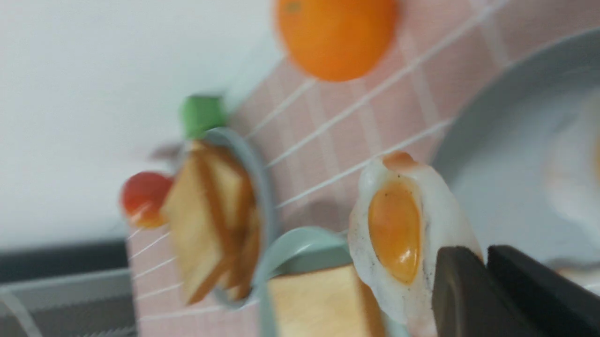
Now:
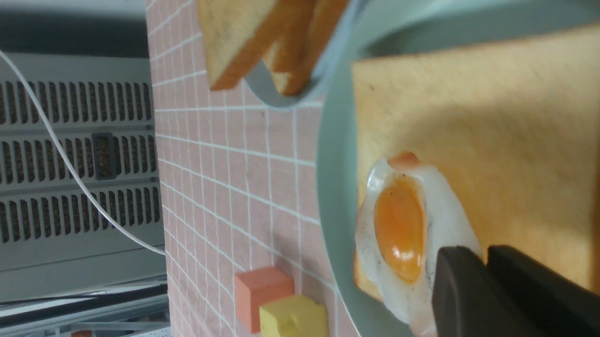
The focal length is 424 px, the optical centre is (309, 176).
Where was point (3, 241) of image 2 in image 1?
out of view
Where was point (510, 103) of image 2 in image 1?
[331, 298]
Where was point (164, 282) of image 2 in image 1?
out of view
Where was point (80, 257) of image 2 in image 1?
out of view
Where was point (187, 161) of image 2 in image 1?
out of view
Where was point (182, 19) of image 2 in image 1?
[160, 245]
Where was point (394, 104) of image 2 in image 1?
[291, 302]
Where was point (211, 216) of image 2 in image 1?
out of view
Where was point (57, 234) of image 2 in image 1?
out of view
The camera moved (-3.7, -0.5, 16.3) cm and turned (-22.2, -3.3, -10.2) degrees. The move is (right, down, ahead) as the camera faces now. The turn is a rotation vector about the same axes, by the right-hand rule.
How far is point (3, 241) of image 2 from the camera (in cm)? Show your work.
In image 1: out of view, so can't triangulate
Depth: about 81.4 cm
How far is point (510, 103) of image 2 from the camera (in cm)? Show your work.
In image 1: (331, 298)
Lens distortion: small
Without the rotation = (331, 298) rotated by (22.2, 3.3, 10.2) degrees = (348, 135)
Disparity in x = 348 - 510 = -162 px
Pixels from centre = 348 - 309 = 39 px
Depth = (focal length * move right - pixels from centre * move ahead) / disparity = (424 * (-3.7) - 39 * 16.3) / (-162) = (-1568.8 - 635.7) / (-162) = -2204.5 / (-162) = 13.6 cm
